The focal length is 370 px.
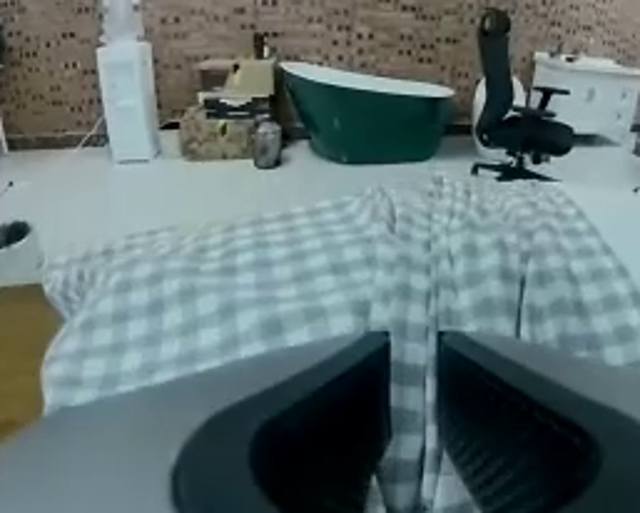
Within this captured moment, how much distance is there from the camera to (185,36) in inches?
100.39

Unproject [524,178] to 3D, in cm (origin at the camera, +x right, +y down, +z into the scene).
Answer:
(127.6, -45.7, 212.0)

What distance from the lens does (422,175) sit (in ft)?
7.987

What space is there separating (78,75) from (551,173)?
375.7 centimetres

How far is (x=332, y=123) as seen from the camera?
8.013 feet

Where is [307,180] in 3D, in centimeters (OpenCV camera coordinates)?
(-8.8, -47.6, 241.5)

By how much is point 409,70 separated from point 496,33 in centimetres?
113.5

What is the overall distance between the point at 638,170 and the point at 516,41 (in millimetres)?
1634

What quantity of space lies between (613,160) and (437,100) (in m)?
1.766

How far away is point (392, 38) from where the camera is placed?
2662 mm

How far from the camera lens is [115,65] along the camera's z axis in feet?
7.480

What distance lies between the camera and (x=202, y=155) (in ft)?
8.781

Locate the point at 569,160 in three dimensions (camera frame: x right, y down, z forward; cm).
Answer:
(204.0, -72.2, 261.5)

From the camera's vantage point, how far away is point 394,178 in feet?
7.958

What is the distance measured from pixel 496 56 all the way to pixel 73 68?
312.2 centimetres

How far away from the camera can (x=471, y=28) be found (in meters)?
2.644

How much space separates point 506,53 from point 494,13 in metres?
0.258

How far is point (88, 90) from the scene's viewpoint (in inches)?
106.97
